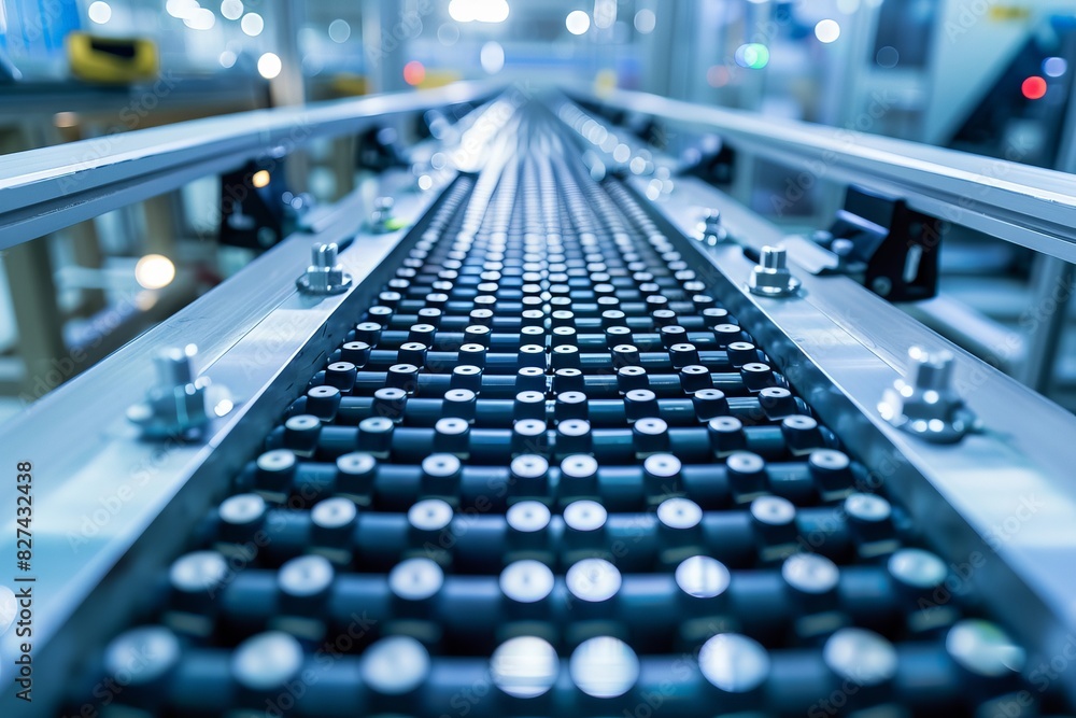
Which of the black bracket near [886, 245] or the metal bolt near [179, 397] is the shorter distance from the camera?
That's the metal bolt.
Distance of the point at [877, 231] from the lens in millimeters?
Close to 431 mm.
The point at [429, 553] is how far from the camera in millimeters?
Around 247 mm.
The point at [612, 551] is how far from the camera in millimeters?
It's about 250 mm away.
